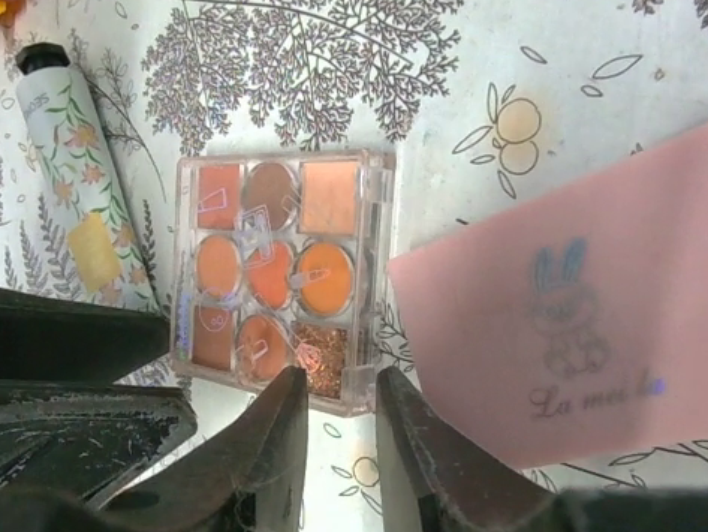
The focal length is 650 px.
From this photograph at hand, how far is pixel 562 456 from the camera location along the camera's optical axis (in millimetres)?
126

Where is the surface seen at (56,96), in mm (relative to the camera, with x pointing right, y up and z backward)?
(-103, 58, -224)

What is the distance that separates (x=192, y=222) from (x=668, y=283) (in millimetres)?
136

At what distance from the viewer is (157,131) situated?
218mm

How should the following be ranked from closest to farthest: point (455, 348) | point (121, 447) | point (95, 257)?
point (455, 348) → point (121, 447) → point (95, 257)

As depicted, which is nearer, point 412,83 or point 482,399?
point 482,399

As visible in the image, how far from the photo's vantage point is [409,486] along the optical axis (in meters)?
0.087

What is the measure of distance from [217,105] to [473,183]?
0.091 meters

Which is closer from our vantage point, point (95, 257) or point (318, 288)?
point (318, 288)

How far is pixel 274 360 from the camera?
177 mm

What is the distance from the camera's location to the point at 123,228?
0.219m

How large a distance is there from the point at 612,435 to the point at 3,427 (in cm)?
13.4

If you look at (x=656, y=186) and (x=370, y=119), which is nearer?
(x=656, y=186)

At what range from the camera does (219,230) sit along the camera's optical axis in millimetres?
192

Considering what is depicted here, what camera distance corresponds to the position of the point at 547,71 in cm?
13.9

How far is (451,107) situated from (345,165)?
0.098ft

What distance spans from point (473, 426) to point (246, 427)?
57 mm

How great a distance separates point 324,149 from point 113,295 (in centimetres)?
9.8

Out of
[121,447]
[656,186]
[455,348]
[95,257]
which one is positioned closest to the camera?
[656,186]

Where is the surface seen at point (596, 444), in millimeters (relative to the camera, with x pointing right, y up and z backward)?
(46, -34, -122)

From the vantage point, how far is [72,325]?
0.636ft

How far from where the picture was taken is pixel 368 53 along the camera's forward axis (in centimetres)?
16.7

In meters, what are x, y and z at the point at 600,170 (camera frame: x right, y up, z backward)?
(0.050, 0.019, -0.132)
